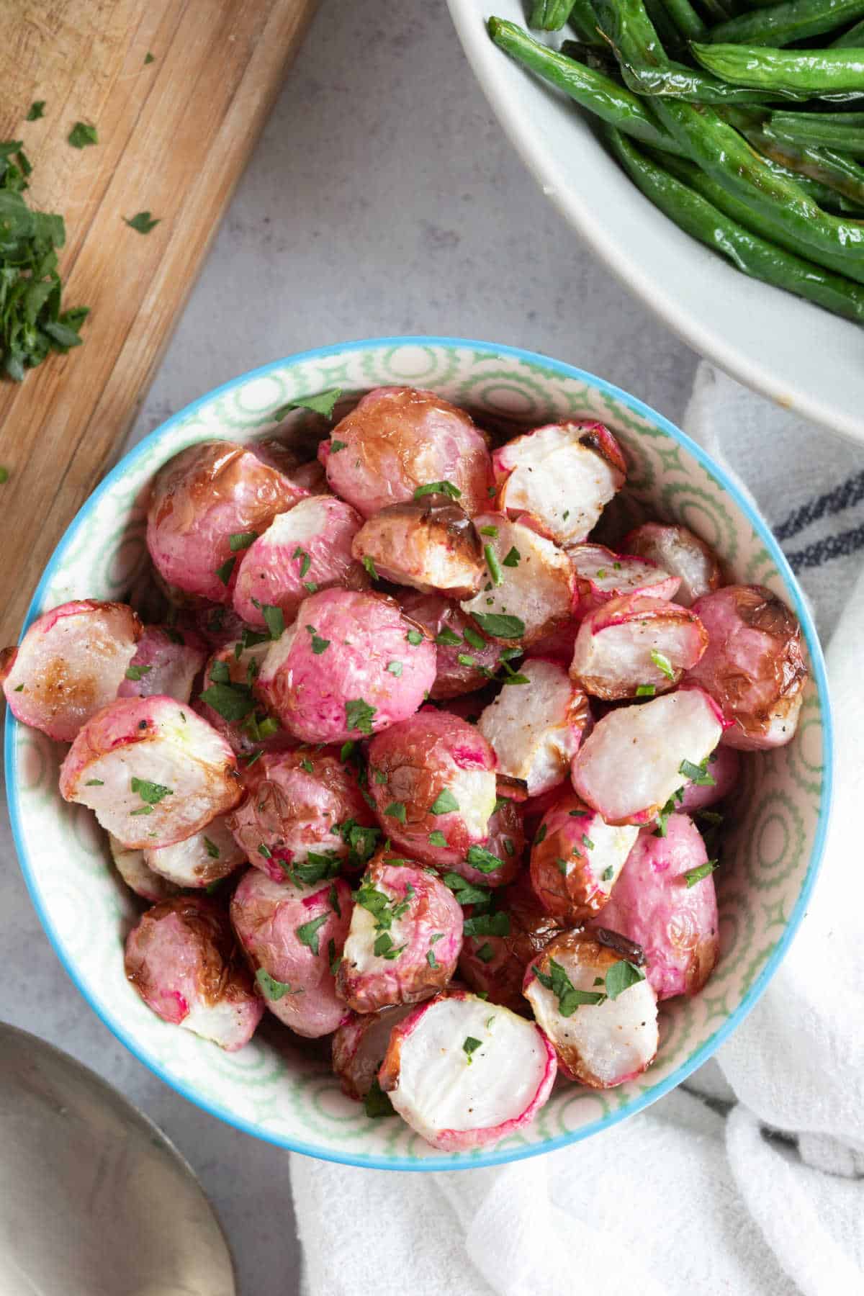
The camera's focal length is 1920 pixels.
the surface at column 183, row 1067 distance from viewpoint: 37.2 cm
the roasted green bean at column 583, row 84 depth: 38.9 cm
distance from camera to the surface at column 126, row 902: 38.8 cm
